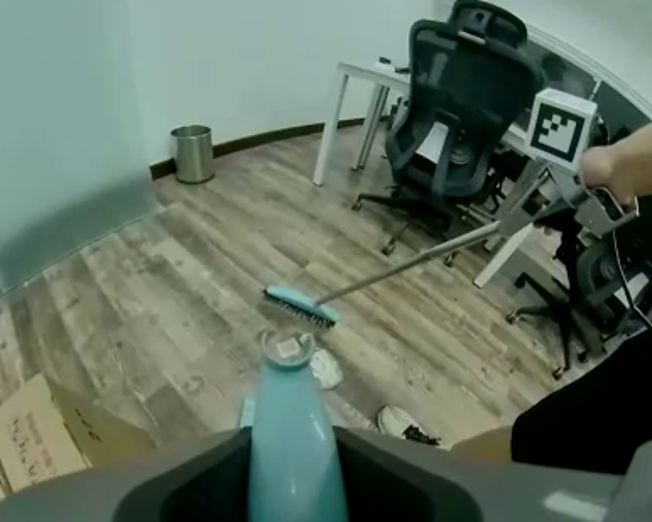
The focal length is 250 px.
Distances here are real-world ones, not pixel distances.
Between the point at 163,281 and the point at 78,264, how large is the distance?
1.480 ft

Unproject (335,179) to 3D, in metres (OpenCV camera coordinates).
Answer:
(0.070, -0.572, 1.792)

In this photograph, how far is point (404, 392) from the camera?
0.784 metres

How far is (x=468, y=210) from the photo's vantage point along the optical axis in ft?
6.775

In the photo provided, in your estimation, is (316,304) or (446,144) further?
(446,144)

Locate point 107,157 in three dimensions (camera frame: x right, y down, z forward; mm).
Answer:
(-887, -475, 822)

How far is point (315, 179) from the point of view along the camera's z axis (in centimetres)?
166.1

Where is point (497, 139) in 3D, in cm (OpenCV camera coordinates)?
(67.9, -49.5, 90.5)

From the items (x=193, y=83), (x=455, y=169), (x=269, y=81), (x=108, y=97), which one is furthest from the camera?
(x=269, y=81)

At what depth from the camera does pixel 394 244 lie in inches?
50.96

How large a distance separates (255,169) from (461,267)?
56.39 inches

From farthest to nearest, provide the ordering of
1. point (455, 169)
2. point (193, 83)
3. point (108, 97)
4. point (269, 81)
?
point (269, 81)
point (193, 83)
point (455, 169)
point (108, 97)

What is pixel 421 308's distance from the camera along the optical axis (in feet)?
3.598

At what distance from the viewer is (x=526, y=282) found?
1532 millimetres

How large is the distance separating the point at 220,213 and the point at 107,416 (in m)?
1.078

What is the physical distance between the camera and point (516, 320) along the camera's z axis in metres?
1.180

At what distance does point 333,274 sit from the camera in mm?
1111

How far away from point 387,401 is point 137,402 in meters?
0.789

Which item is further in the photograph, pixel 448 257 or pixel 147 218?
pixel 448 257

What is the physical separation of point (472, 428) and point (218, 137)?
2127 mm

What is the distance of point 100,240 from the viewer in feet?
3.068

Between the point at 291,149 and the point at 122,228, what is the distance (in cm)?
146.0

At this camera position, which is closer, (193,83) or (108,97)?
(108,97)
